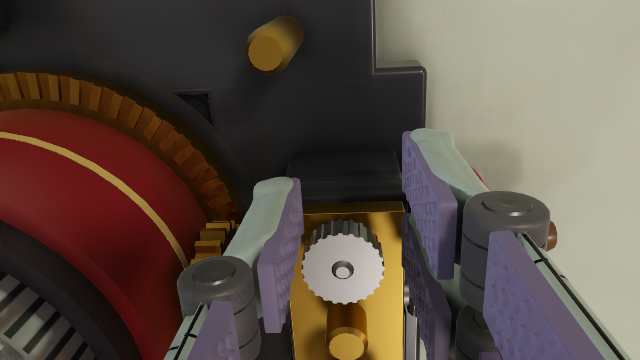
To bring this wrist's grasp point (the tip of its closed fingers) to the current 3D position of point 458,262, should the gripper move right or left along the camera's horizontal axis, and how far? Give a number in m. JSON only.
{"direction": "right", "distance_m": 0.021}

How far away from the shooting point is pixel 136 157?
7.26 inches

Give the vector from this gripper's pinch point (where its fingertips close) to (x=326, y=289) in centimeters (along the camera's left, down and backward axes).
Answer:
(0.7, 2.0, -1.8)

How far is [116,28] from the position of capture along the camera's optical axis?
0.618ft

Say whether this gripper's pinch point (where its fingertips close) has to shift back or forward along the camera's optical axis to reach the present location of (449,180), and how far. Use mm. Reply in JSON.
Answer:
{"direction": "back", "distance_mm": 28}

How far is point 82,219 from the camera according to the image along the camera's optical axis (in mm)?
142

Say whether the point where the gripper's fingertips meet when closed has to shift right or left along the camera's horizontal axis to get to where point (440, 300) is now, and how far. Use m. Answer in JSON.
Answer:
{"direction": "right", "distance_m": 0.018}

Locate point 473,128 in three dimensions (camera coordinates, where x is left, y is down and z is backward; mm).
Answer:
(-69, -23, -217)

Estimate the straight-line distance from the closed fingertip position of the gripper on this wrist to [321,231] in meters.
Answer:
0.018

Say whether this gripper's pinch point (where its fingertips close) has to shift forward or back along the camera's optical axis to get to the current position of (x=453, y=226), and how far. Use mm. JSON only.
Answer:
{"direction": "back", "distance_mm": 35}

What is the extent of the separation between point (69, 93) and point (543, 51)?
0.636 ft

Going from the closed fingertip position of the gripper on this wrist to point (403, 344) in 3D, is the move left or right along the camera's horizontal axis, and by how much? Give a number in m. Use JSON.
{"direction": "right", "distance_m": 0.021}

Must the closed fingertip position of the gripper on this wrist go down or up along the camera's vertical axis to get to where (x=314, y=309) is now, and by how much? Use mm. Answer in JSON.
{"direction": "down", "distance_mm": 32}

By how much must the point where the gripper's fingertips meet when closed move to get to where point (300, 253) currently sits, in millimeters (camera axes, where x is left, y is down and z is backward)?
(15, 11, -31)

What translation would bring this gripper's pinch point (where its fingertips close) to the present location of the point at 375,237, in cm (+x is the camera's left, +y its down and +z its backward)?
(-0.8, 0.4, -1.8)

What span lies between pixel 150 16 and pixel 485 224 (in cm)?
15.6

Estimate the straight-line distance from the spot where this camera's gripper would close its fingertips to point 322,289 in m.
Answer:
0.028

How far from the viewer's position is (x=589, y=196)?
8.93 inches

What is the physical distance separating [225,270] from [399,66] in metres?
0.125

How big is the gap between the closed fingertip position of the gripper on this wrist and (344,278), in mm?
24
